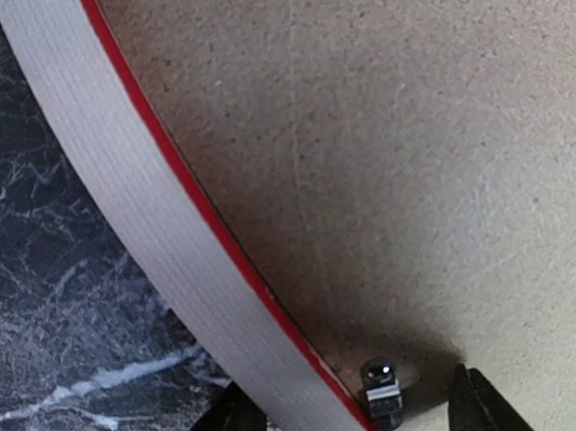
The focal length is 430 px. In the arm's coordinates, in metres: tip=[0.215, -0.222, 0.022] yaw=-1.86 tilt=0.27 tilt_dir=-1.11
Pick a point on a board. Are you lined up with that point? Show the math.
Board: pixel (459, 90)
Spot straight below the gripper: (358, 392)
Gap right in the picture ≈ 0.021 m
Gap up in the picture ≈ 0.069 m
Picture right, in the arm's axes = (cos(yaw), sin(yaw)) = (cos(-1.86), sin(-1.86)) = (-0.285, -0.958)
Picture up, in the arm's axes = (-sin(yaw), cos(yaw)) = (0.958, -0.285)
Move = gap right * picture right + gap up * picture up = 0.021 * (-0.285, -0.958) + 0.069 * (0.958, -0.285) = (0.060, -0.040) m
Target = tip + move = (0.215, -0.222) + (0.060, -0.040) = (0.275, -0.262) m
Distance to move = sqrt(0.060^2 + (-0.040)^2) = 0.072 m
Lined up (within 0.02 m)? 0.072 >= 0.02, so no
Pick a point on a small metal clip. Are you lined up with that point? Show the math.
Small metal clip: pixel (382, 389)
Spot straight below the gripper: (358, 392)
Gap right in the picture ≈ 0.005 m
Gap up in the picture ≈ 0.000 m
Picture right, in the arm's axes = (cos(yaw), sin(yaw)) = (cos(-1.86), sin(-1.86)) = (-0.285, -0.958)
Picture up, in the arm's axes = (-sin(yaw), cos(yaw)) = (0.958, -0.285)
Move = gap right * picture right + gap up * picture up = 0.005 * (-0.285, -0.958) + 0.000 * (0.958, -0.285) = (-0.001, -0.005) m
Target = tip + move = (0.215, -0.222) + (-0.001, -0.005) = (0.214, -0.227) m
Distance to move = sqrt((-0.001)^2 + (-0.005)^2) = 0.005 m
Lined up (within 0.02 m)? 0.005 < 0.02, so yes
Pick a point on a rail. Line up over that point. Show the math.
Rail: pixel (122, 189)
Spot straight below the gripper: (358, 392)
Gap right in the picture ≈ -0.042 m
Gap up in the picture ≈ 0.055 m
Picture right, in the arm's axes = (cos(yaw), sin(yaw)) = (cos(-1.86), sin(-1.86)) = (-0.285, -0.958)
Picture up, in the arm's axes = (-sin(yaw), cos(yaw)) = (0.958, -0.285)
Move = gap right * picture right + gap up * picture up = -0.042 * (-0.285, -0.958) + 0.055 * (0.958, -0.285) = (0.065, 0.025) m
Target = tip + move = (0.215, -0.222) + (0.065, 0.025) = (0.280, -0.197) m
Distance to move = sqrt(0.065^2 + 0.025^2) = 0.070 m
Lined up already (within 0.02 m)? 0.070 >= 0.02, so no
